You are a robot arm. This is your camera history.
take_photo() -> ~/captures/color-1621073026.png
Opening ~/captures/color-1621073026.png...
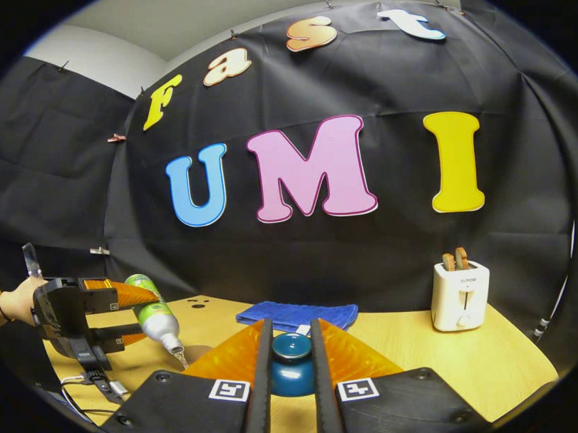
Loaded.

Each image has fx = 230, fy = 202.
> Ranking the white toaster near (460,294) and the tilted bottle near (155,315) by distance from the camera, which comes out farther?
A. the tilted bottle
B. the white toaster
B
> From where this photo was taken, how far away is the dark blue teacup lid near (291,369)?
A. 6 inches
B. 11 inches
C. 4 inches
C
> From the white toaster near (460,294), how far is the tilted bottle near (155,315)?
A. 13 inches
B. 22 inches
B
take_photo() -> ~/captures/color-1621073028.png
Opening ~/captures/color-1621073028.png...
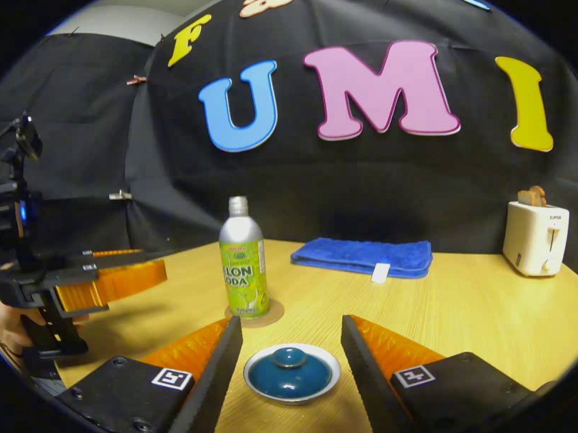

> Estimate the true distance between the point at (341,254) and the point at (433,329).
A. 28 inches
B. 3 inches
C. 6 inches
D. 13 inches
D
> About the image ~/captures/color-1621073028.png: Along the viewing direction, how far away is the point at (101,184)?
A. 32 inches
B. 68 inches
A
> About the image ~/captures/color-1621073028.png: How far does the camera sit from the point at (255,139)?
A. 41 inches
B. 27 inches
B
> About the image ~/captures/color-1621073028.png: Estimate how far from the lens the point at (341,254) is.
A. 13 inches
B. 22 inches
B
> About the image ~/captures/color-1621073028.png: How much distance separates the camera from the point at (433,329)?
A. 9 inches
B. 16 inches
A
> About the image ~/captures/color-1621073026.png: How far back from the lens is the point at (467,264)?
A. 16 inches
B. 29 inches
A
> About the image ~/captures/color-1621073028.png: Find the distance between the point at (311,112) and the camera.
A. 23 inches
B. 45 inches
A
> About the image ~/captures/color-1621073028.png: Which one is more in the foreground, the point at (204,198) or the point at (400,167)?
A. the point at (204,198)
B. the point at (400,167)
B
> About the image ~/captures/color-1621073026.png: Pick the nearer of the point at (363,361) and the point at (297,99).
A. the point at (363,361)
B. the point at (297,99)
A
